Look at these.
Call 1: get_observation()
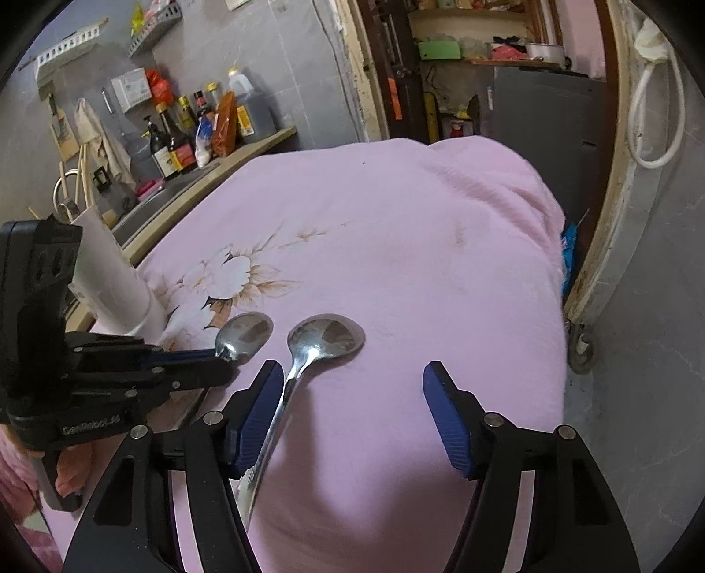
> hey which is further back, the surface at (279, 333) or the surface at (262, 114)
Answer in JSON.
{"estimate": "surface at (262, 114)"}
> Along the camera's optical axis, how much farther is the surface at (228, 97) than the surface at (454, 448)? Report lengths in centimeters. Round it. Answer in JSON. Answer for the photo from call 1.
{"estimate_cm": 49}
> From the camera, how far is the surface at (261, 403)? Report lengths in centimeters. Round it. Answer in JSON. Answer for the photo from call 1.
{"estimate_cm": 9}
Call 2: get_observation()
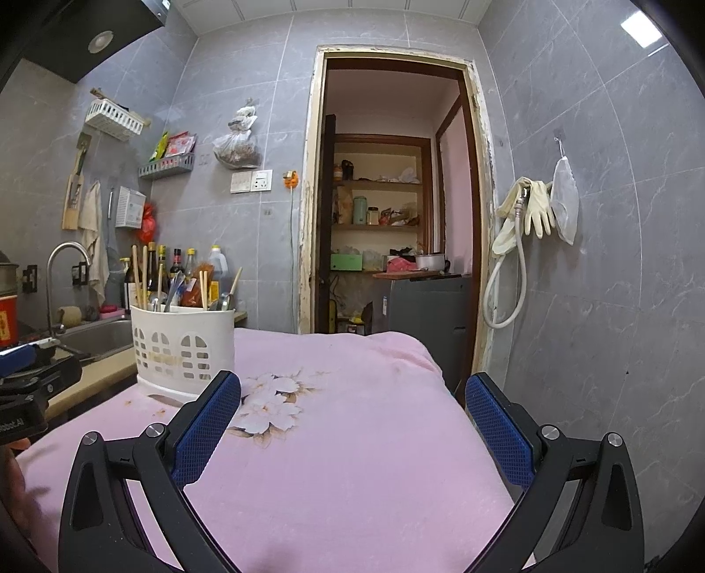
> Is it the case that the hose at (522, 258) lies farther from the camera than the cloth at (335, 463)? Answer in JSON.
{"estimate": true}
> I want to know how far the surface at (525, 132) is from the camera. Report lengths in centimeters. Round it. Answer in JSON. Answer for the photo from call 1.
{"estimate_cm": 71}
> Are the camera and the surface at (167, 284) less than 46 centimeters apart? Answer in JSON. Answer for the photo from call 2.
{"estimate": false}
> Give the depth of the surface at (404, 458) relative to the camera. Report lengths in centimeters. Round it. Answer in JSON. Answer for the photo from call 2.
{"estimate_cm": 23}
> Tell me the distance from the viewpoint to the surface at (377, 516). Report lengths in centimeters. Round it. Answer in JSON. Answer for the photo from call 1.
{"estimate_cm": 9}
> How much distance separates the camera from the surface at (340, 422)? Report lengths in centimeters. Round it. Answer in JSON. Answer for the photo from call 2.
{"estimate_cm": 30}
